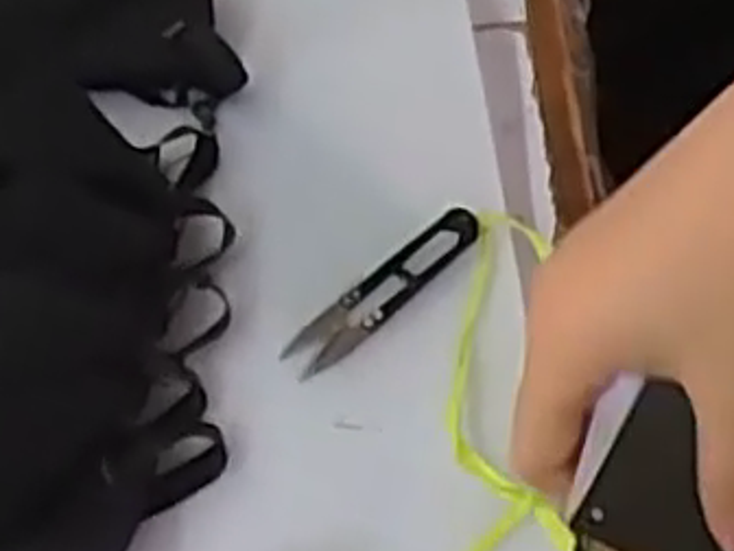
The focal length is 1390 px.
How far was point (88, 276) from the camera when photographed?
22.72 inches

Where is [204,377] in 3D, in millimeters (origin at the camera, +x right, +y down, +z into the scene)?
(-68, 42, 606)

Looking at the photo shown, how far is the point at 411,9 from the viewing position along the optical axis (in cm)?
71.3

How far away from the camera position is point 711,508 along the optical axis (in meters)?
0.362

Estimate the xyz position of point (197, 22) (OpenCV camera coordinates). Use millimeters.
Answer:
(-81, -121, 671)

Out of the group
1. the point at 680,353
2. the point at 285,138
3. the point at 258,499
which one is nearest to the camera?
the point at 680,353

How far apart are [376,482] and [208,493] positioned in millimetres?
68

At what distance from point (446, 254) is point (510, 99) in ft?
0.359

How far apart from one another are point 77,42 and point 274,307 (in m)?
0.175

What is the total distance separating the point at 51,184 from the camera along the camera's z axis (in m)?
0.584

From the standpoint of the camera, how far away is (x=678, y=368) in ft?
1.115

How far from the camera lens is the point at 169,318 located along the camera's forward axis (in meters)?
0.617

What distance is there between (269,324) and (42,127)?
0.413 ft

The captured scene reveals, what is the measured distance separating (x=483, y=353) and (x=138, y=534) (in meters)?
0.157

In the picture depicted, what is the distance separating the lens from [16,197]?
57.1cm

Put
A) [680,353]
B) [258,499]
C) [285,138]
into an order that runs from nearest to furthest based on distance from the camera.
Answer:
[680,353] < [258,499] < [285,138]

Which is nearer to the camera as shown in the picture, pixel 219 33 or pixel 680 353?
pixel 680 353

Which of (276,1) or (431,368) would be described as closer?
(431,368)

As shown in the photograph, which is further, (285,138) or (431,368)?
(285,138)

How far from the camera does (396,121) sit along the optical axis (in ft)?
2.190

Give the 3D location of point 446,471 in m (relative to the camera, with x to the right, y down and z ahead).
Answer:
(0.033, 0.079, 0.573)

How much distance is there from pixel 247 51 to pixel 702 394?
1.294ft

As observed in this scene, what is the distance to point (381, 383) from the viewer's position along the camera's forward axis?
0.594 meters
